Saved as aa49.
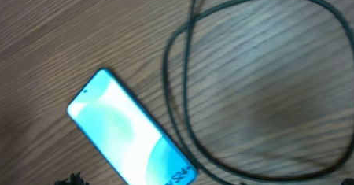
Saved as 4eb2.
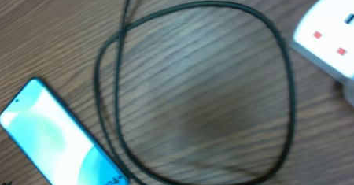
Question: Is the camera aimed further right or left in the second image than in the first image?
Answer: right

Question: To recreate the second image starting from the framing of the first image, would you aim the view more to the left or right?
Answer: right

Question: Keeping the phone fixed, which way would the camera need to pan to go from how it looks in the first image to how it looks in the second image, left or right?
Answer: right

